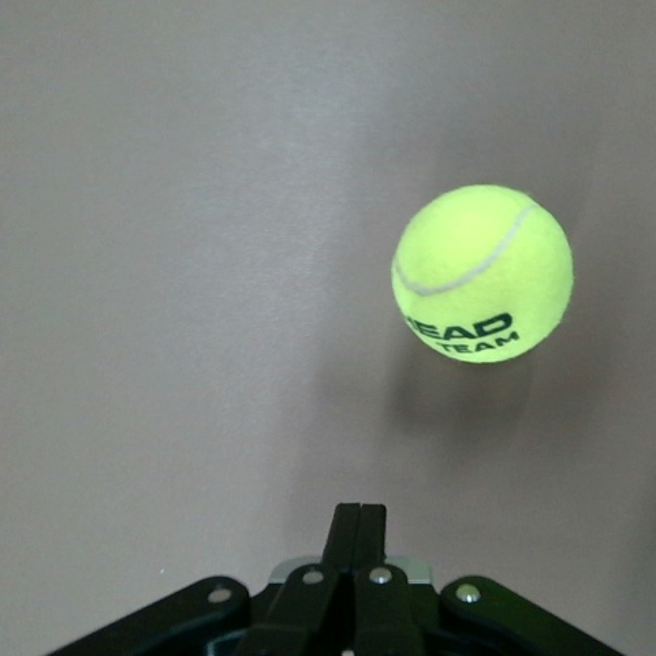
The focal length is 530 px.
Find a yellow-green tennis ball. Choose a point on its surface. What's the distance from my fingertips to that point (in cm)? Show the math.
Where the fingertips would meet: at (359, 534), depth ≈ 16.4 cm
Yellow-green tennis ball: at (484, 263), depth ≈ 17.3 cm
Forward = object depth - fingertip depth = 17.3 - 16.4 = 0.9 cm
Right of the fingertips ≈ 4.0 cm
Down from the fingertips ≈ -8.5 cm
Total distance = √(forward² + right² + down²) = √(0.9² + 4.0² + (-8.5)²) = 9.4 cm
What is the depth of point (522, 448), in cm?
24.0
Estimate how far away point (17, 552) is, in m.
0.246
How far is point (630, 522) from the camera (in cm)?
24.5
